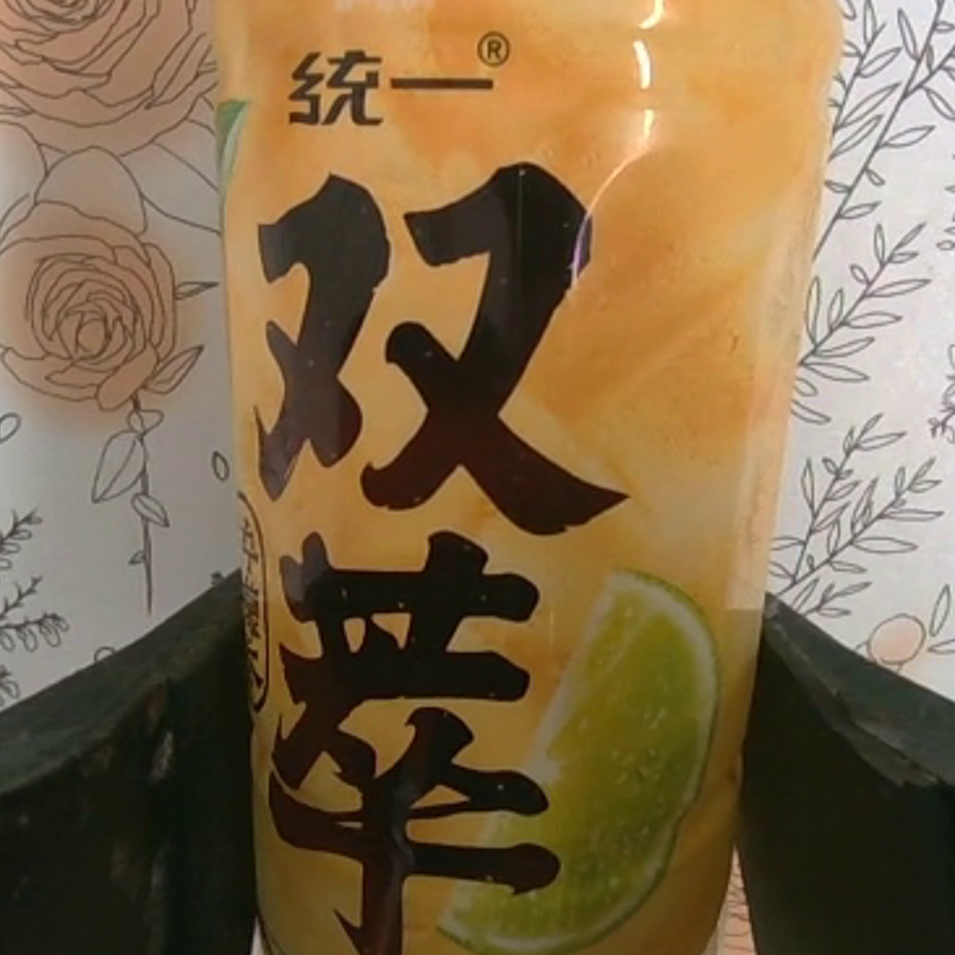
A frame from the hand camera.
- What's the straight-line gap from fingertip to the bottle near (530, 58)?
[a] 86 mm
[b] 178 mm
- [a] 86 mm
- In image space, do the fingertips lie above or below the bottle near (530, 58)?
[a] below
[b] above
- [a] below
